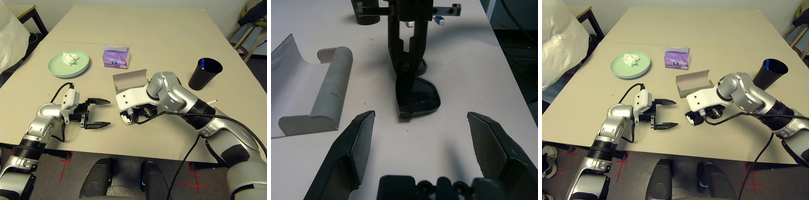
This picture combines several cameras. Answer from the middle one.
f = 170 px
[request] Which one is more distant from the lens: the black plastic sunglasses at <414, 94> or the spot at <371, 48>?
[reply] Probably the spot at <371, 48>.
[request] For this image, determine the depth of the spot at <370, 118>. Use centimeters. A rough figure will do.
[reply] It's about 11 centimeters away.
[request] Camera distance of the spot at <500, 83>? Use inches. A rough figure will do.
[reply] Maybe 8 inches.
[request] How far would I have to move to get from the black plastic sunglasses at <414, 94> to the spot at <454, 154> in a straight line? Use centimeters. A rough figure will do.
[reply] Approximately 8 centimeters.
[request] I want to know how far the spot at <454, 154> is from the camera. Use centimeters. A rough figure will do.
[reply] Approximately 14 centimeters.
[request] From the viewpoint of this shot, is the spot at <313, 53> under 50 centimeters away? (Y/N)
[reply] Y.
